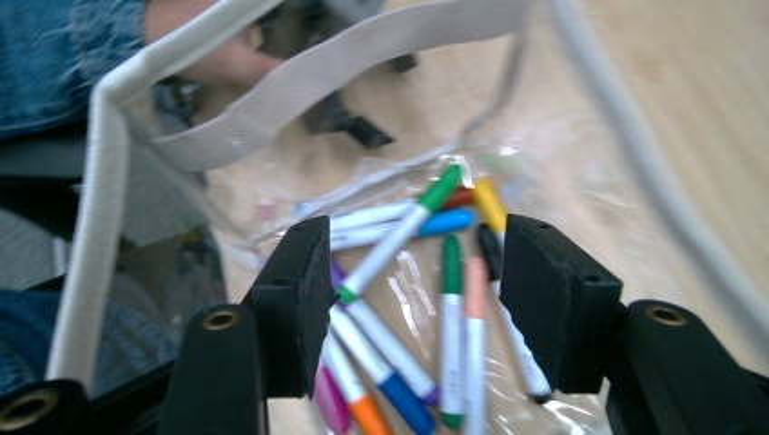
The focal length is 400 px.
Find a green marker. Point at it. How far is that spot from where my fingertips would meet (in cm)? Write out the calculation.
Where the fingertips would meet: at (415, 240), depth ≈ 11.2 cm
Green marker: at (354, 285), depth ≈ 28.4 cm
Ahead = object depth - fingertip depth = 28.4 - 11.2 = 17.2 cm
Right of the fingertips ≈ -3.0 cm
Down from the fingertips ≈ 4.3 cm
Distance = sqrt(ahead^2 + right^2 + down^2) = sqrt(17.2^2 + (-3.0)^2 + 4.3^2) = 18.0 cm
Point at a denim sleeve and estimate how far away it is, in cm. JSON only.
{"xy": [68, 38], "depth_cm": 28.3}
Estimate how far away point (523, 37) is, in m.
0.38
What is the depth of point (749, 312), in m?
0.30
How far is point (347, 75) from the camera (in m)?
0.20
